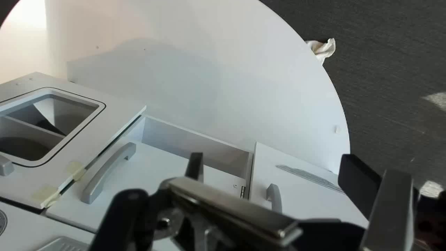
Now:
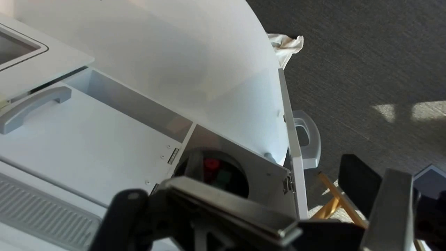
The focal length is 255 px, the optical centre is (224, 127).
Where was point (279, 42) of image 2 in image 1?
[310, 48]
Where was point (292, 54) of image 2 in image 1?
[325, 58]
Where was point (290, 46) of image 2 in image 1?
[322, 51]
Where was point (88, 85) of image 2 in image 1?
[143, 132]
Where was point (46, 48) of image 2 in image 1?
[104, 105]
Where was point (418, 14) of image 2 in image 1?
out of view
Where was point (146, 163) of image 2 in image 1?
hidden
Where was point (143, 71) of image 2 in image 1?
[191, 109]
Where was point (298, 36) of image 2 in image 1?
[329, 39]
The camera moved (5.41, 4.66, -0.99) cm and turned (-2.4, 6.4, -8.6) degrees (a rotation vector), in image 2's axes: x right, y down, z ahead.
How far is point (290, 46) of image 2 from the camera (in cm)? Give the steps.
In image 1: (322, 51)
Lens distortion: small
With the camera's turn undone = (322, 51) rotated by (2.4, -6.4, 8.6) degrees = (302, 55)
Disparity in x = 302 - 290 = 12 px
Pixels from centre = 302 - 224 = 78 px
Depth = (focal length * move right - pixels from centre * move ahead) / disparity = (255 * 5.41 - 78 * (-0.99)) / 12 = (1379.55 - (-77.22)) / 12 = 1456.77 / 12 = 121.4 cm
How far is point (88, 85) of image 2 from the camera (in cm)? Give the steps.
In image 1: (143, 132)
Lens distortion: small
With the camera's turn undone = (143, 132) rotated by (2.4, -6.4, 8.6) degrees = (111, 106)
Disparity in x = 111 - 88 = 23 px
Pixels from centre = 111 - 224 = -113 px
Depth = (focal length * move right - pixels from centre * move ahead) / disparity = (255 * 5.41 - (-113) * (-0.99)) / 23 = (1379.55 - 111.87) / 23 = 1267.68 / 23 = 55.1 cm
